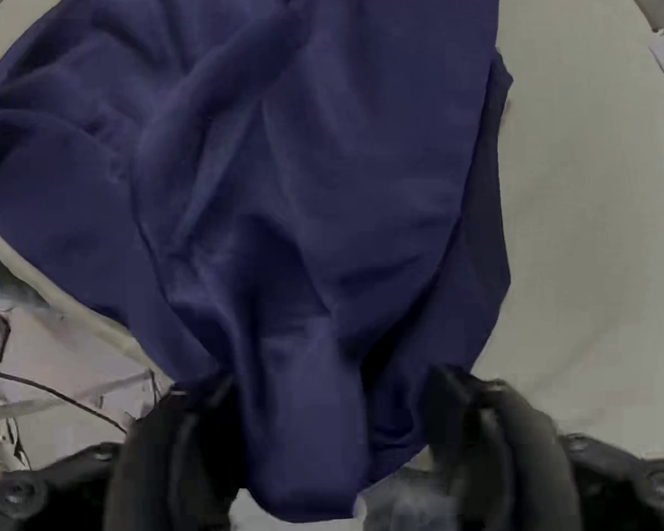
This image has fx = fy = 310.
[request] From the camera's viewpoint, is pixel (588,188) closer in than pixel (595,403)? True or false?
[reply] false
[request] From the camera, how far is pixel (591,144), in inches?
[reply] 6.7
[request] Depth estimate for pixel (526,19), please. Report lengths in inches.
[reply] 7.9
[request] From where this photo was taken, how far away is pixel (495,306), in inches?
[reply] 5.8
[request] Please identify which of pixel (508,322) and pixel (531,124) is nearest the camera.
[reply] pixel (508,322)
